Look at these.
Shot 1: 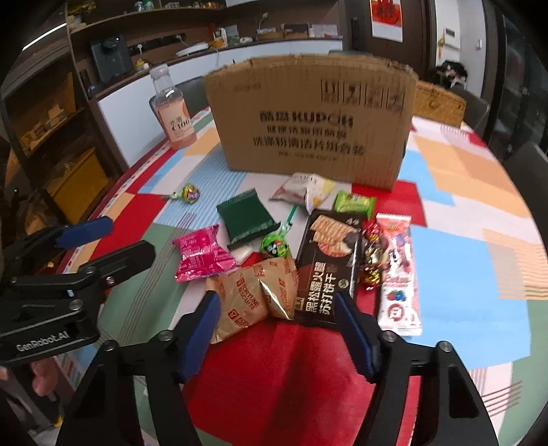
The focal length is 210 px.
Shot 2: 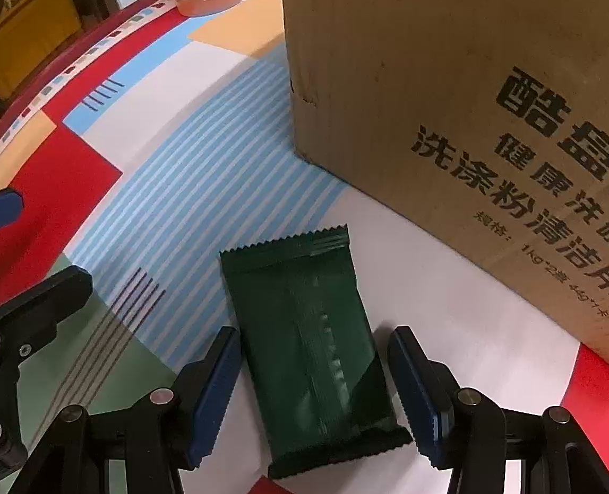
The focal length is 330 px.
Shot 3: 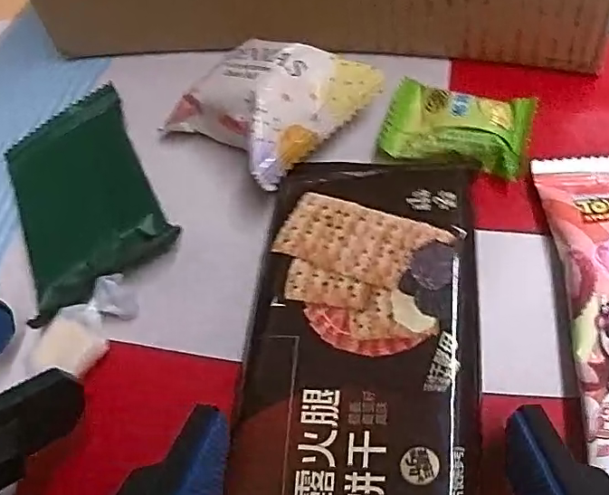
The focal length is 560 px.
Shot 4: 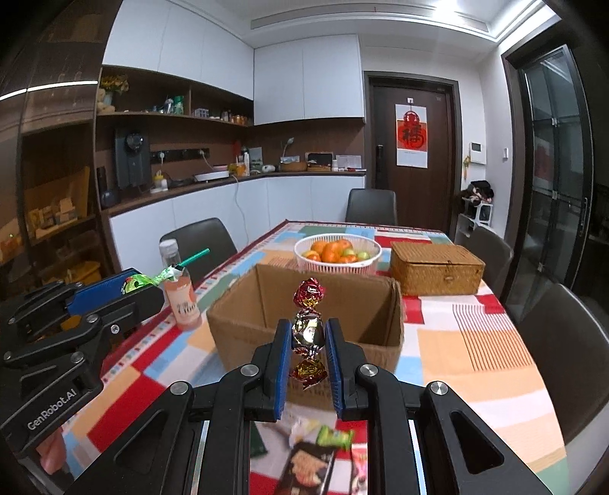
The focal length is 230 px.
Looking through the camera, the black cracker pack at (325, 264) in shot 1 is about 17.2 cm away.
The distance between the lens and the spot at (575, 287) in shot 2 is 9.0 cm.
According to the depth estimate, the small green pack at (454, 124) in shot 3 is 15.6 cm from the camera.
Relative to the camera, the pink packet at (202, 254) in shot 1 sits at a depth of 17.8 cm.
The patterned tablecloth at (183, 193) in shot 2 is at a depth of 15.1 cm.
